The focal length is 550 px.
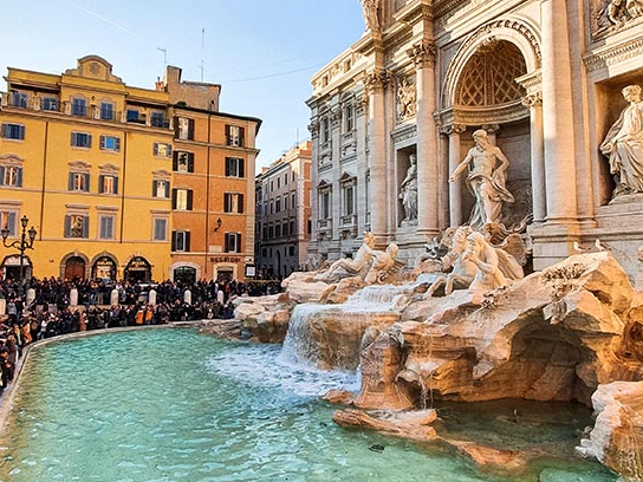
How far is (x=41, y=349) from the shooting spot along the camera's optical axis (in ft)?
49.0

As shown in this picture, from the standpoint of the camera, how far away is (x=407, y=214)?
64.7ft

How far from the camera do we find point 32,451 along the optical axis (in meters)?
7.26

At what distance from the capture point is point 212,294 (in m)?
23.6

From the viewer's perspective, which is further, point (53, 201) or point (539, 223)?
point (53, 201)

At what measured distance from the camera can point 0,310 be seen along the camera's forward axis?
16967 millimetres

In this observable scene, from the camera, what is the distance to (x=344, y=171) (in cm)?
2457

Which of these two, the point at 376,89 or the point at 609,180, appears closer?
the point at 609,180

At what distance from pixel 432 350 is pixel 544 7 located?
9.87 m

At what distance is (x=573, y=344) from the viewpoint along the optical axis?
28.6 feet

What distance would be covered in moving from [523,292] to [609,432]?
120 inches

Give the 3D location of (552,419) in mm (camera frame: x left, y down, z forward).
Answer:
(-3527, 2727, 8546)

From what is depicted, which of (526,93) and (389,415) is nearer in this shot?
(389,415)

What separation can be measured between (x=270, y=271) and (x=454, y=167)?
20.9 m

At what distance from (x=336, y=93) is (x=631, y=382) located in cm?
2053

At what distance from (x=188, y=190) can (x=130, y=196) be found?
3.26 m

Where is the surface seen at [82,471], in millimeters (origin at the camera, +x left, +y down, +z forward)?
(2812, 2705, 6594)

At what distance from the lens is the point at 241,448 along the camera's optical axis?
7.40 metres

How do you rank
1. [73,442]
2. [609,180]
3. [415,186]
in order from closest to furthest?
[73,442] < [609,180] < [415,186]

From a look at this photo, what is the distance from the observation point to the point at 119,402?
957cm

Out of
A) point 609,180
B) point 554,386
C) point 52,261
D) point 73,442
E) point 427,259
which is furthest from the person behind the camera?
point 52,261

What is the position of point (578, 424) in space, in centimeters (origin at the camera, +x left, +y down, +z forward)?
(-382, 272, 832)

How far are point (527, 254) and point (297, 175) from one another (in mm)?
26249
